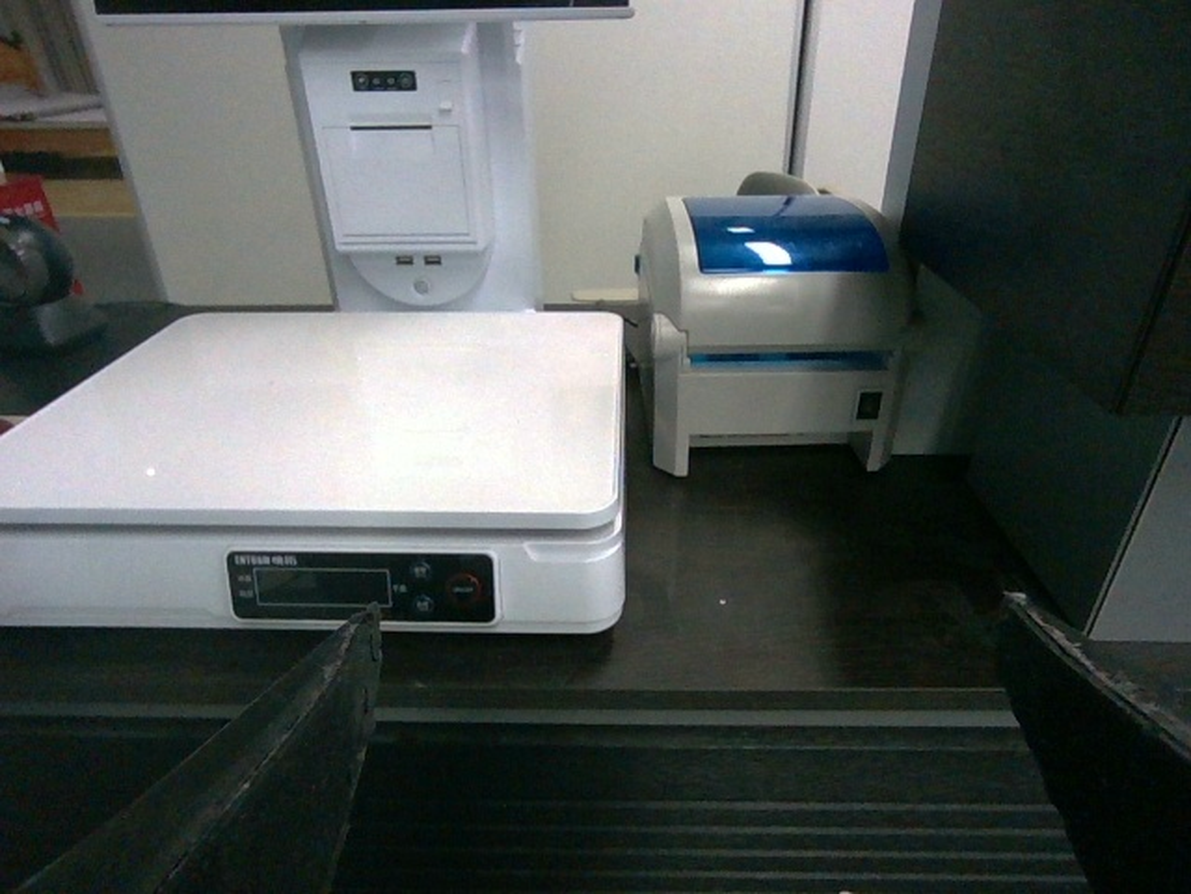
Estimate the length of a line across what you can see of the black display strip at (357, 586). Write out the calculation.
True size ≈ 12.9 cm
Opposite edges: (229, 584), (493, 589)
Size in pixels = sqrt((493 - 229)^2 + (589 - 584)^2) = 264 px
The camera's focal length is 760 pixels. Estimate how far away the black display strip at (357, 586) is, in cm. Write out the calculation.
Depth = focal length * true size / size in pixels = 760 * 12.9 / 264 = 37.1 cm
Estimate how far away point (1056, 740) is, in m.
0.09
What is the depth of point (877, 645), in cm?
40.8
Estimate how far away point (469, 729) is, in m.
0.38
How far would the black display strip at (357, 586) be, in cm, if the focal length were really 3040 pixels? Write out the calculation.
Depth = focal length * true size / size in pixels = 3040 * 12.9 / 264 = 148.5 cm
